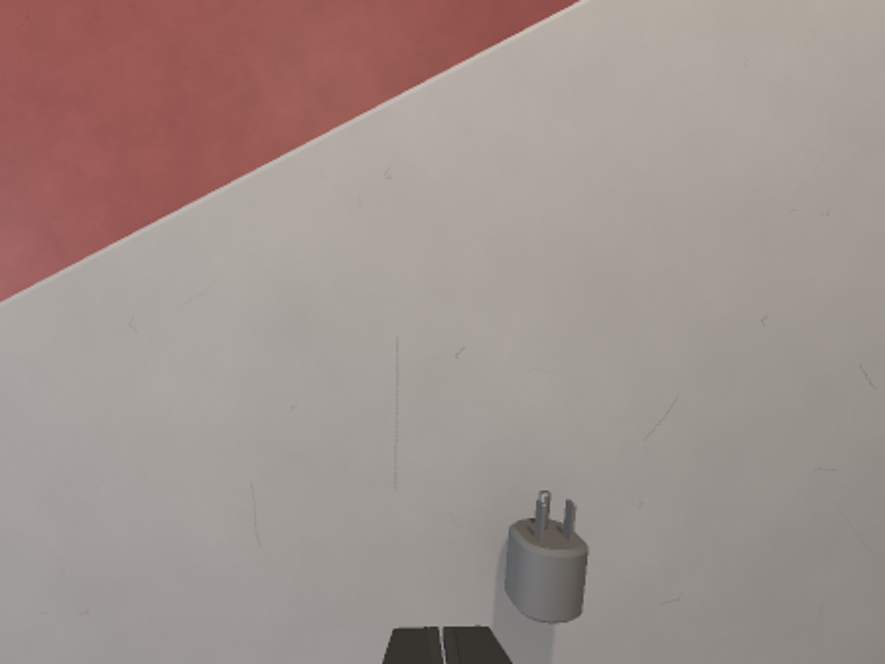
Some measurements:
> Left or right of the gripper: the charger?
right
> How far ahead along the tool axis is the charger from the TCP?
10.3 centimetres
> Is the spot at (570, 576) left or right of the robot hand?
right
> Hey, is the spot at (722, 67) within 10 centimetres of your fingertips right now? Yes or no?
no
